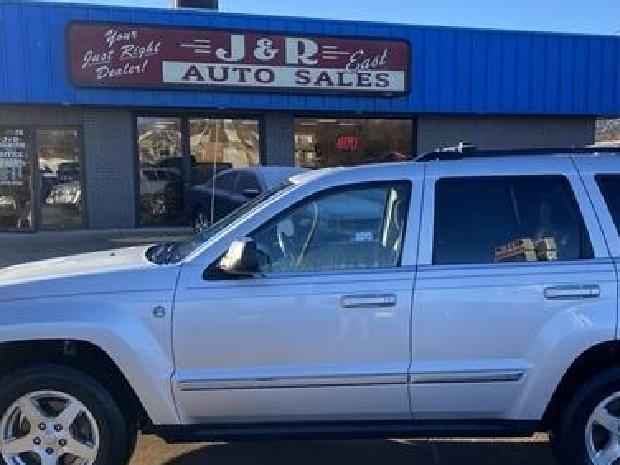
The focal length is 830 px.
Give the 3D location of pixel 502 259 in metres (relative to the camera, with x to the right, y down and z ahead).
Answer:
(1.01, 0.14, 4.30)

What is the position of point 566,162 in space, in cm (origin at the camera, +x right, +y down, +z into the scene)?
(142, -39, 451)

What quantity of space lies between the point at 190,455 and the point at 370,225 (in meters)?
1.93

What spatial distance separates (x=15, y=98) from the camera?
18243mm

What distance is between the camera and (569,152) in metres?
4.61

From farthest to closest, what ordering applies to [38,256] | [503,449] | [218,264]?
[38,256]
[503,449]
[218,264]

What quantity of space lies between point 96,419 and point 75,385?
8.3 inches

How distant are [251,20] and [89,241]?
20.3 ft

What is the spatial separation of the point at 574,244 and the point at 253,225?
67.6 inches

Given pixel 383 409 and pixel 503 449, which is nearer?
pixel 383 409

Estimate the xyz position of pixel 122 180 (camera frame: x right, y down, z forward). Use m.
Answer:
(-4.34, -1.19, 19.75)

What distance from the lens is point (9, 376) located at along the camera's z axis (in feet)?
14.4

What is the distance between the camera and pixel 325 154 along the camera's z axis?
21279 mm

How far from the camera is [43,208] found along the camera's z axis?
1948 cm

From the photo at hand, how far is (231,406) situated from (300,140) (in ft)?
56.0

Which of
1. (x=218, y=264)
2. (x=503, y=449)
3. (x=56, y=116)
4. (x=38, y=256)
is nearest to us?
(x=218, y=264)

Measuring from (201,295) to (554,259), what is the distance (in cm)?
185

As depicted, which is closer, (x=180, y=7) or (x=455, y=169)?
(x=455, y=169)

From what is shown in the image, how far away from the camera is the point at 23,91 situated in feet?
59.9

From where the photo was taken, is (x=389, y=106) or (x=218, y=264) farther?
(x=389, y=106)

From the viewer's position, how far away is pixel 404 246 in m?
4.33

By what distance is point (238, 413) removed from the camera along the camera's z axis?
4.33 metres

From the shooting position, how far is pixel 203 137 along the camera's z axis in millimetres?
20409
